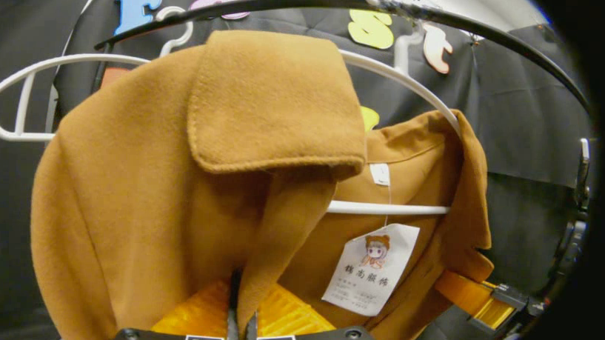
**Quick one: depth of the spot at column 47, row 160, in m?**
0.055m.

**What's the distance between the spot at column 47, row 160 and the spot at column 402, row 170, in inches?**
7.9in.

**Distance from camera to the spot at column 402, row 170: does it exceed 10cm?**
Yes.

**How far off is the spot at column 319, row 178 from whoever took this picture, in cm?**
8.1cm.

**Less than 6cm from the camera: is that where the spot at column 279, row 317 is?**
No.

